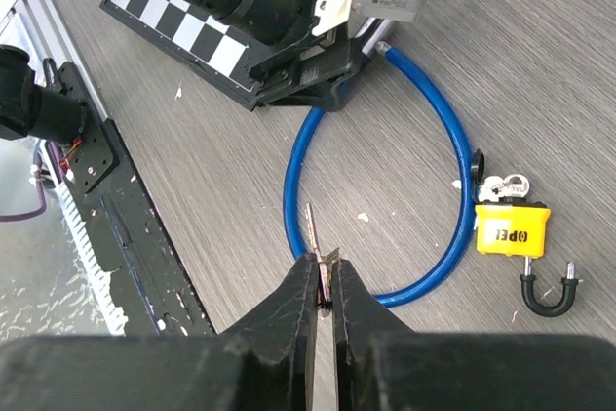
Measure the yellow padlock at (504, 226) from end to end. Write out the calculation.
Physical span ≈ 4.4 cm
Edge pixels: (478, 224), (545, 230)
Span in the image = √((545 − 478)² + (230 − 224)²) = 67 px
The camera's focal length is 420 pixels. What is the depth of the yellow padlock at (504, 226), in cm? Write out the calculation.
Depth = focal length × physical span / span in the image = 420 × 4.4 / 67 = 27.6 cm
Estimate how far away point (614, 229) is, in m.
0.288
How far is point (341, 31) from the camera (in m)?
0.271
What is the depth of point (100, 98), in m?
0.555
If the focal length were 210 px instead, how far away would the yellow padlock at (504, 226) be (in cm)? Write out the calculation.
Depth = focal length × physical span / span in the image = 210 × 4.4 / 67 = 13.8 cm
